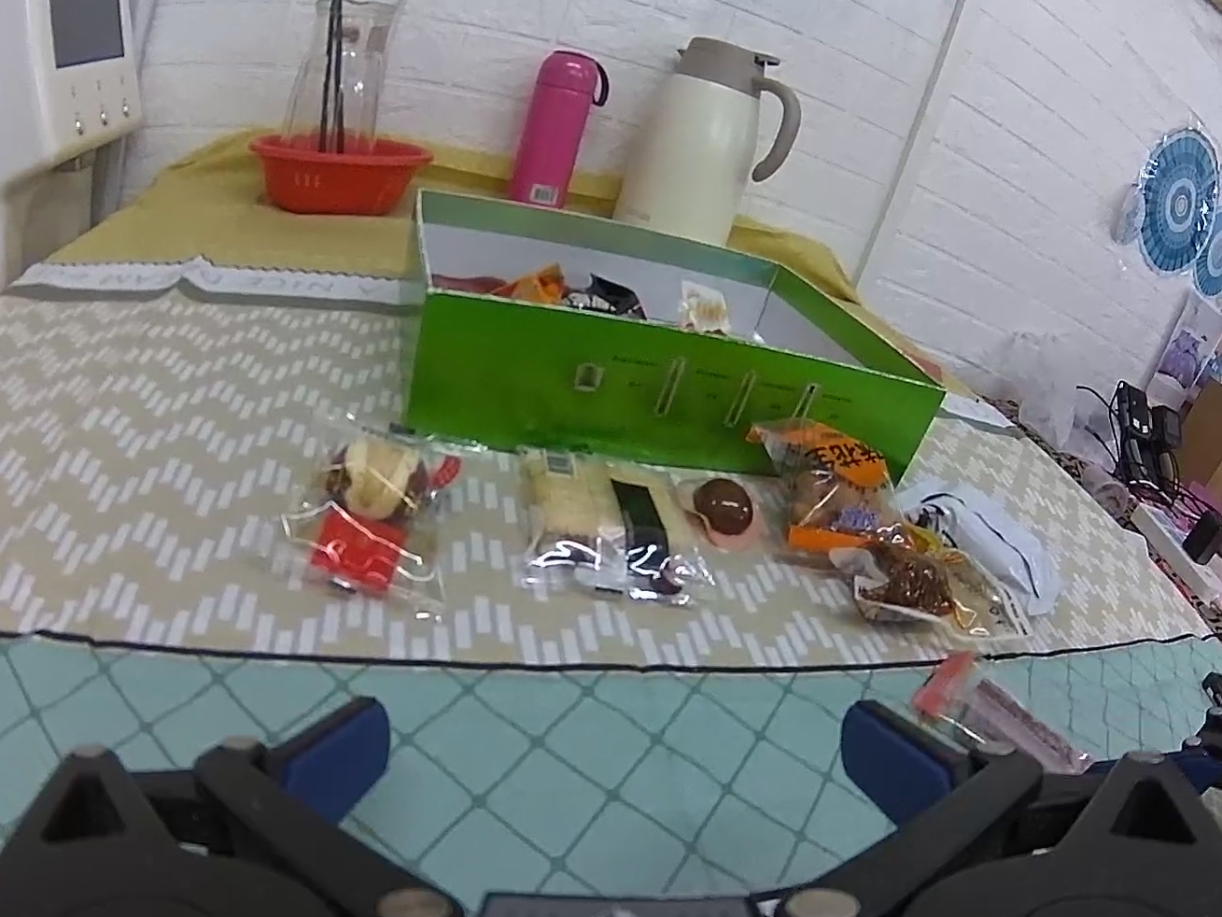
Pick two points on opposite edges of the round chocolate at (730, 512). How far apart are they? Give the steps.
True span: about 2.7 cm
Opposite edges: (707, 482), (745, 531)
Span in pixels = sqrt((745 - 707)^2 + (531 - 482)^2) = 62 px
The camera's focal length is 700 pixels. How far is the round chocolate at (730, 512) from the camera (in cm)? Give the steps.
Distance = focal length * true span / span in pixels = 700 * 2.7 / 62 = 30.5 cm
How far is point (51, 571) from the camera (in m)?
0.169
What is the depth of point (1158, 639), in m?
0.354
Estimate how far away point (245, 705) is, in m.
0.164
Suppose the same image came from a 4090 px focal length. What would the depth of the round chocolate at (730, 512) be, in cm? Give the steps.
Distance = focal length * true span / span in pixels = 4090 * 2.7 / 62 = 178.1 cm
